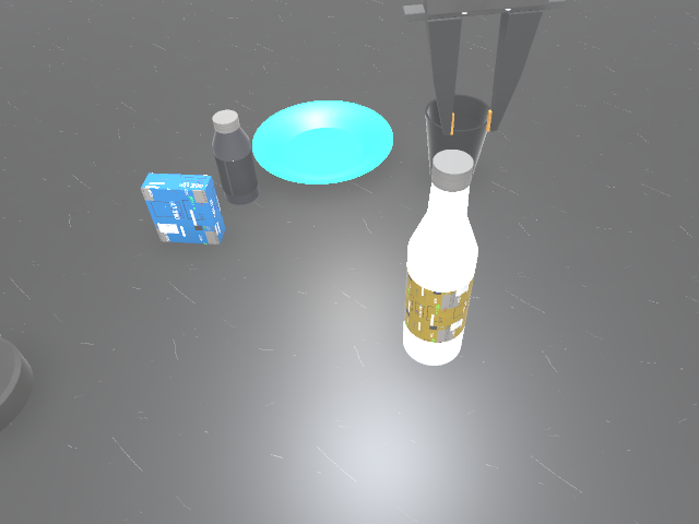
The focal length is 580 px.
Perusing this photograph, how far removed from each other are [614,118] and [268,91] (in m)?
0.534

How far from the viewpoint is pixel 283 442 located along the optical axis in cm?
53.2

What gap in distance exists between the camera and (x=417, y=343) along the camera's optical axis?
0.564 meters

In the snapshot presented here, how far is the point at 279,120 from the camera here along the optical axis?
0.853m

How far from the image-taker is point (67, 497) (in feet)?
1.657

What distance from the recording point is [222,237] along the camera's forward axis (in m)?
0.715

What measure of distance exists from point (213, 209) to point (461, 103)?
1.118 feet

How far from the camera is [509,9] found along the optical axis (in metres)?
0.451

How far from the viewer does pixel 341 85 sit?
0.948 metres

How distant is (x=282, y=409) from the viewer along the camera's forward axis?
55.5cm

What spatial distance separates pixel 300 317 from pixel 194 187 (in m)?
0.188

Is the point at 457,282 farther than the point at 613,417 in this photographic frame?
No

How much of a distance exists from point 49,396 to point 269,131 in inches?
17.82

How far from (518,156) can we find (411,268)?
384 millimetres

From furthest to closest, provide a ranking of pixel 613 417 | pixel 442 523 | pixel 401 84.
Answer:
1. pixel 401 84
2. pixel 613 417
3. pixel 442 523

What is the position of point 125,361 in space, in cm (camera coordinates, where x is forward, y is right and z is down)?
(59.8, -23.1, 10.3)

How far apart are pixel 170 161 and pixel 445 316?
495 millimetres

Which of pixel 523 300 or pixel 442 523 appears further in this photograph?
pixel 523 300

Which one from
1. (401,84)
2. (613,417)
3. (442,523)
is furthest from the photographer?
(401,84)

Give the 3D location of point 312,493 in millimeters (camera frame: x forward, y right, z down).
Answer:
(500, -31, 199)

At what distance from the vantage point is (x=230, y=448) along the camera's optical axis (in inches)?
20.89

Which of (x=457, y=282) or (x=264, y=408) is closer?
(x=457, y=282)

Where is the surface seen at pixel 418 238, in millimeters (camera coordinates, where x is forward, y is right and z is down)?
(483, 58, -20)
